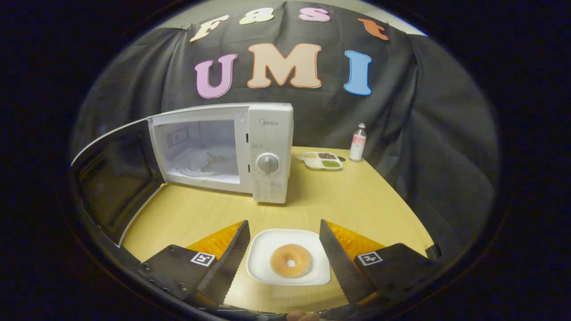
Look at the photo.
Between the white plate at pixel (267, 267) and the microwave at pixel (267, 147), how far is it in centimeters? ~25.6 centimeters
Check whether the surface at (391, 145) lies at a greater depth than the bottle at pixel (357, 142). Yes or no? yes
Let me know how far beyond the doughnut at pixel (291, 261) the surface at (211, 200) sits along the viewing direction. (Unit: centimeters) ~14.2 centimeters
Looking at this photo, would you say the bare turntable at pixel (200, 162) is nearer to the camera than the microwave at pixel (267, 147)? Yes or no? no
